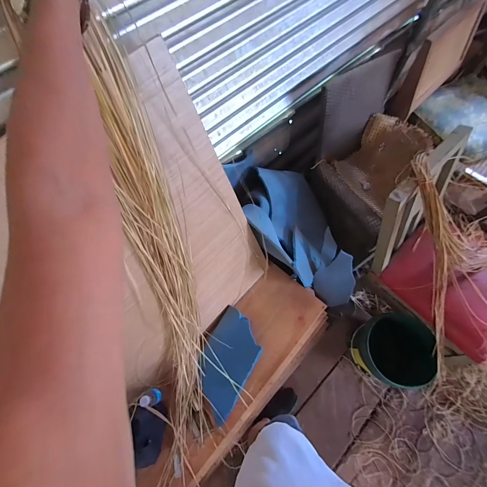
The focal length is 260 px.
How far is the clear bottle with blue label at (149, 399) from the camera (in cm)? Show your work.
Edges: (138, 405), (161, 391)
Real size: about 9.5 cm
Size in pixels = sqrt((161 - 138)^2 + (405 - 391)^2) = 27 px
Depth = focal length * real size / size in pixels = 260 * 9.5 / 27 = 91.5 cm
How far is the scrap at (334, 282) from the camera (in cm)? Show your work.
Edges: (340, 250), (340, 305)
Real size: about 23.9 cm
Size in pixels = 305 - 250 = 55 px
Depth = focal length * real size / size in pixels = 260 * 23.9 / 55 = 113.0 cm
